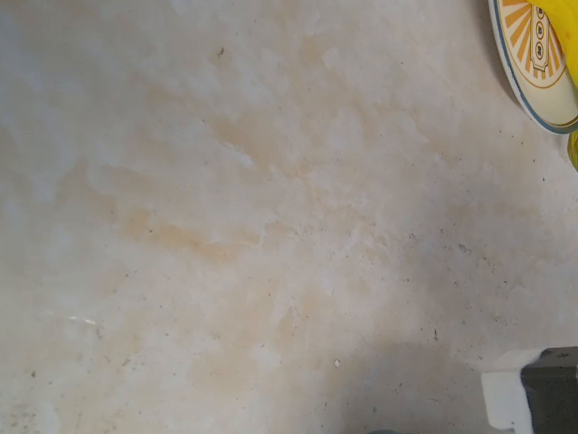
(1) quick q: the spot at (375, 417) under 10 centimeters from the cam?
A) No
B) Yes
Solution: A
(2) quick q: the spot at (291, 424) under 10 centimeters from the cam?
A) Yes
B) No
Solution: B
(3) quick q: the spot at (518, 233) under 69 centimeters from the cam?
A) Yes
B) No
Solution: A
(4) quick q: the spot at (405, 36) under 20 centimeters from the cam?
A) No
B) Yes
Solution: A
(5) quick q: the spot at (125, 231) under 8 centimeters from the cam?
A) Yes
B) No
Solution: B
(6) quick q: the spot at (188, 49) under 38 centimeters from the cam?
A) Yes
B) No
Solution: A
